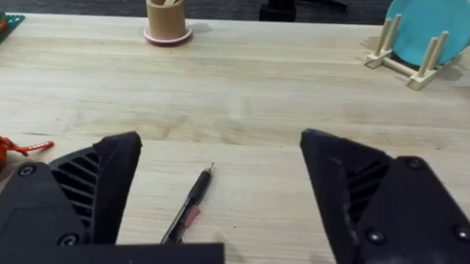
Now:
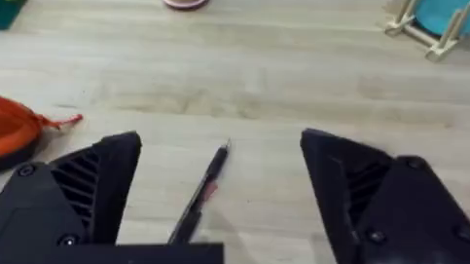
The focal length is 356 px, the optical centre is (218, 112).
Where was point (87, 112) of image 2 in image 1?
[58, 139]
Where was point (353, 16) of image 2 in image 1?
[333, 51]
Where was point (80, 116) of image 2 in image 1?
[51, 143]
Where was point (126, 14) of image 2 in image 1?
[107, 49]
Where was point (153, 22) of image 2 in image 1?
[134, 57]
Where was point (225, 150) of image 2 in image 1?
[208, 174]
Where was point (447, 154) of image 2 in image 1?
[441, 175]
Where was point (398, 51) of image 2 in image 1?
[379, 80]
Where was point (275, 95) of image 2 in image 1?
[260, 121]
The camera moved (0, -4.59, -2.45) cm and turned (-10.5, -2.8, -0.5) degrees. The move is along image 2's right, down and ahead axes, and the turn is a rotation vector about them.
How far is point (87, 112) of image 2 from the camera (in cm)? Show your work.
Same point in image 1: (58, 139)
Lens distortion: small
Corrected for the turn = (58, 139) rotated by (10.5, 2.8, 0.5) degrees = (78, 72)
Parallax in y = 72 − 112 = -40 px
Pixels from centre = 72 − 112 = -40 px
Depth = (focal length × move down − pixels from centre × move ahead) / parallax = (356 × (-4.59) − (-40) × (-2.45)) / (-40) = (-1634.04 − 98) / (-40) = -1732.04 / (-40) = 43.3 cm
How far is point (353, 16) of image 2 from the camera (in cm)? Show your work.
Same point in image 1: (333, 51)
Lens distortion: small
Corrected for the turn = (333, 51) rotated by (10.5, 2.8, 0.5) degrees = (360, -20)
Parallax in y = -20 − 16 = -36 px
Pixels from centre = -20 − 112 = -132 px
Depth = (focal length × move down − pixels from centre × move ahead) / parallax = (356 × (-4.59) − (-132) × (-2.45)) / (-36) = (-1634.04 − 323.4) / (-36) = -1957.44 / (-36) = 54.4 cm
